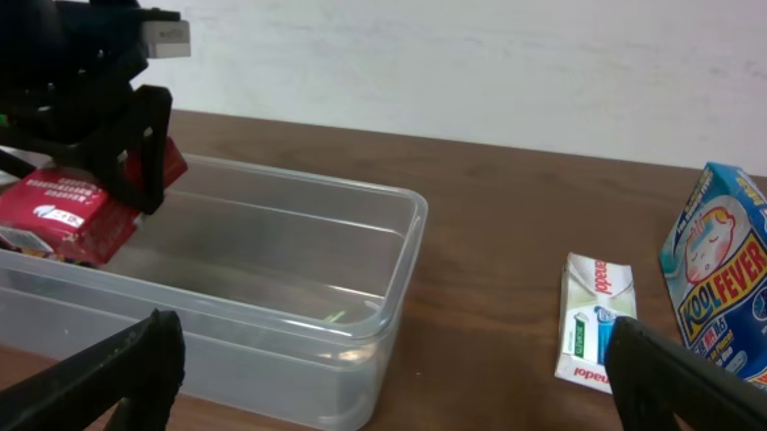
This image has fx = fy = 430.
Aligning the TCP with the red cardboard box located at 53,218 requires a shift to the left.
Ignoring sideways offset, the container located at 273,252 is ahead of the fingertips along the approach axis by 8.8 in.
The TCP must translate sideways to align with the container located at 273,252, by 3.9 in left.
Counting only the direction the gripper points, the red cardboard box is ahead of the jaw tips by 4.8 in.
